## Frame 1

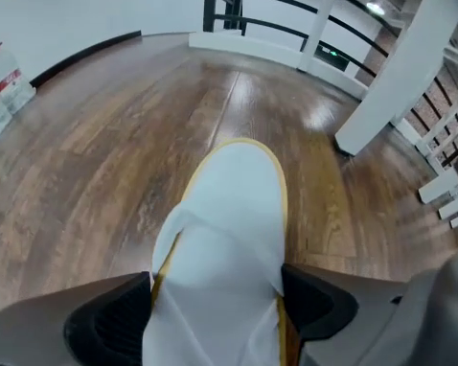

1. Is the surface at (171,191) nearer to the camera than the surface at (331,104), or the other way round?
the surface at (171,191)
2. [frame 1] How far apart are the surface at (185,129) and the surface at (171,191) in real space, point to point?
138 mm
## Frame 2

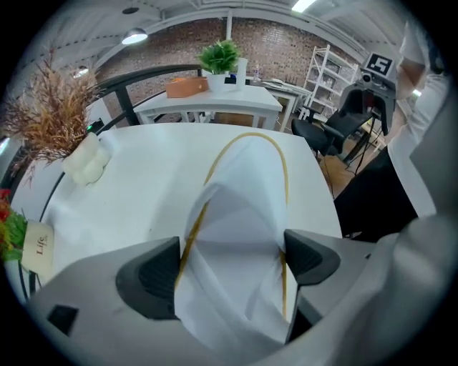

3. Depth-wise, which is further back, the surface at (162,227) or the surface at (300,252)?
the surface at (162,227)
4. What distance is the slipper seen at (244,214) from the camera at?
97 mm
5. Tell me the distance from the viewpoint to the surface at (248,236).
96 mm
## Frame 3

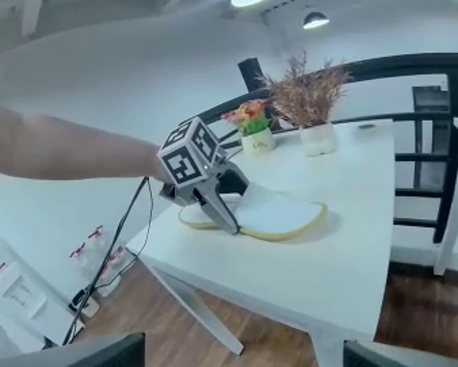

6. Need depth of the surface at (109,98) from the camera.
2376 mm
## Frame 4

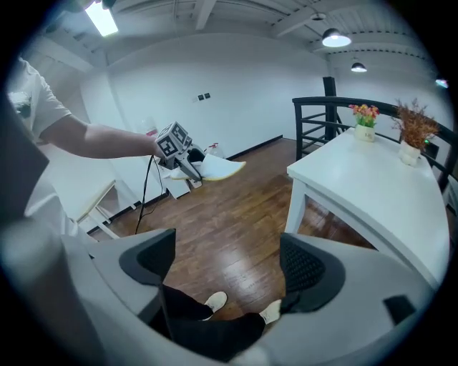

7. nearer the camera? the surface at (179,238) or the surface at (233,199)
the surface at (179,238)
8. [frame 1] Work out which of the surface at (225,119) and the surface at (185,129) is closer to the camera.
the surface at (185,129)
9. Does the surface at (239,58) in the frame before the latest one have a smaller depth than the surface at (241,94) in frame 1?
no
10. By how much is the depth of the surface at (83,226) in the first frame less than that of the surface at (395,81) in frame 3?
2934 mm
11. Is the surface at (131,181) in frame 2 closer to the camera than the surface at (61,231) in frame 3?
yes
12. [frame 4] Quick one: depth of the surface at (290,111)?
2514 mm
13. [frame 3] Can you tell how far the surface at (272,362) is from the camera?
719 mm
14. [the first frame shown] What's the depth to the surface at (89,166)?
185 mm
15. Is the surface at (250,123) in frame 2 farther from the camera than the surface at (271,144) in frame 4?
no
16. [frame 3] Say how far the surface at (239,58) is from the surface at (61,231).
4376 mm
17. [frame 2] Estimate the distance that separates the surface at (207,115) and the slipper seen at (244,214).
2524 mm
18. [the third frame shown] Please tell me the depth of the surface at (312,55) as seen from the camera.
4489 mm
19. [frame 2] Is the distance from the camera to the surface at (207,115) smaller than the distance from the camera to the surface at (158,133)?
no
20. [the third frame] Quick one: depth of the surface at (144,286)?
1685 mm
